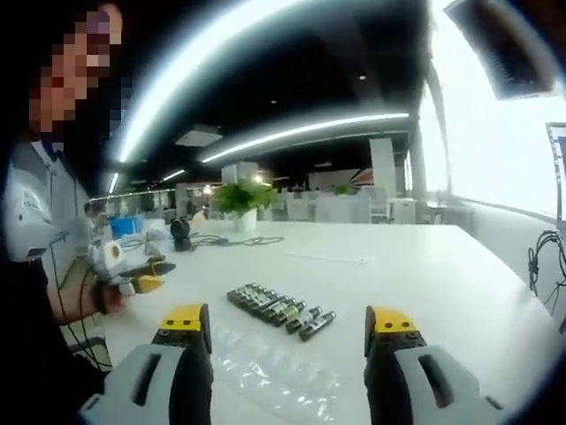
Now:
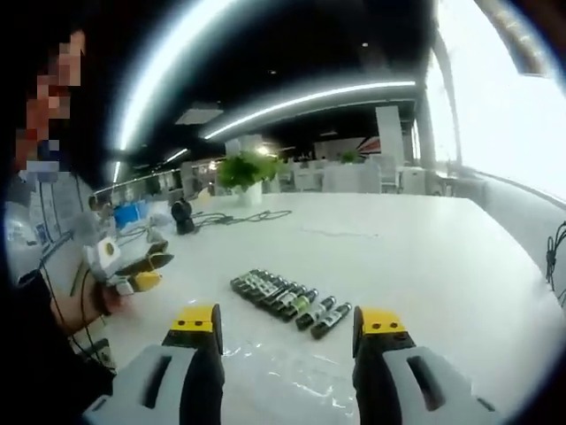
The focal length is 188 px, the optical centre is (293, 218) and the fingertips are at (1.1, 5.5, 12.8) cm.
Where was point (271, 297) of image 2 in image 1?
[264, 306]
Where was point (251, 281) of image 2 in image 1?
[246, 293]
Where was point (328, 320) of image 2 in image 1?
[314, 324]
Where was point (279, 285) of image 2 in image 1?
[271, 297]
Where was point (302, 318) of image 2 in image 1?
[292, 323]
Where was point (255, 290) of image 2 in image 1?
[249, 301]
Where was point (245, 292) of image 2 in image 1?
[240, 302]
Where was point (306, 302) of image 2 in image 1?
[295, 311]
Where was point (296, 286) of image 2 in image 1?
[287, 298]
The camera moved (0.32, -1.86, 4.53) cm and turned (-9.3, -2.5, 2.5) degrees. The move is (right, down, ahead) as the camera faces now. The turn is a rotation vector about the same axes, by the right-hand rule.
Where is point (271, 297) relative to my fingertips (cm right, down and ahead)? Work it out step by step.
Same point in image 1: (264, 306)
Lens distortion: too large to triangulate
Depth by eye ≈ 27.1 cm
Right of the camera ≈ -3.5 cm
Down from the camera ≈ 12.1 cm
Offset = (right, down, depth) − fingertips = (-3.5, 12.1, 27.1) − (1.1, 5.5, 12.8) = (-4.6, 6.6, 14.3) cm
Between the fingers? no
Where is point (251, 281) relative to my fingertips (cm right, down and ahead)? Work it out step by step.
Same point in image 1: (246, 293)
Lens distortion: too large to triangulate
Depth by eye ≈ 31.5 cm
Right of the camera ≈ -7.4 cm
Down from the camera ≈ 11.1 cm
Offset = (right, down, depth) − fingertips = (-7.4, 11.1, 31.5) − (1.1, 5.5, 12.8) = (-8.5, 5.6, 18.7) cm
Between the fingers? no
